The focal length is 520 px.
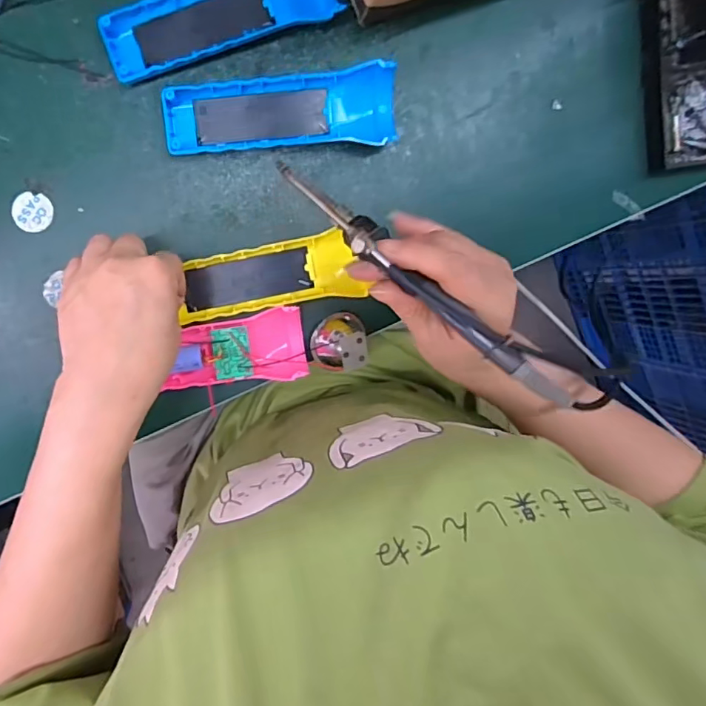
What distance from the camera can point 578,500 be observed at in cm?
24.7

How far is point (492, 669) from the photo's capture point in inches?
7.81

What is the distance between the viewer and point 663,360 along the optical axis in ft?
3.430

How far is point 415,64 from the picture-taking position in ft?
1.199

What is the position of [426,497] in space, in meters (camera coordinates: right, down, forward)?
(0.031, 0.064, 0.245)

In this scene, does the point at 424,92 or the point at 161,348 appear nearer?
the point at 161,348

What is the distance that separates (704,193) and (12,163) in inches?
34.34

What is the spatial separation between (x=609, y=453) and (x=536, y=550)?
0.160 meters

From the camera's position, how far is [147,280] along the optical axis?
27.0cm

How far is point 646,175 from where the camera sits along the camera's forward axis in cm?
41.6

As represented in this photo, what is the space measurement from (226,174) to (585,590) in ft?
1.021

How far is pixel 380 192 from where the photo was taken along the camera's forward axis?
0.378 meters

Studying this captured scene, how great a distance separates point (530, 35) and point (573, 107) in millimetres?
61

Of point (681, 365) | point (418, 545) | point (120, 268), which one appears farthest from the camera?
point (681, 365)

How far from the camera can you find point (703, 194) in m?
0.803

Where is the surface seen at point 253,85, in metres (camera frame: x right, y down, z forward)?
(-0.068, -0.179, 0.332)

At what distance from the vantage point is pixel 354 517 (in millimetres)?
241

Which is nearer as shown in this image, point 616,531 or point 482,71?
point 616,531

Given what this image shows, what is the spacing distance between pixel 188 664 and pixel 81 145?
0.318m

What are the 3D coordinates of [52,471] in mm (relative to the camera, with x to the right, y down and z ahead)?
(-158, 61, 256)

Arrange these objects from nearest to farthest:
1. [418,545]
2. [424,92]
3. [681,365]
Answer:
[418,545] < [424,92] < [681,365]

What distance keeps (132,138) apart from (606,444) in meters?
0.376

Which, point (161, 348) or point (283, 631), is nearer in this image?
point (283, 631)
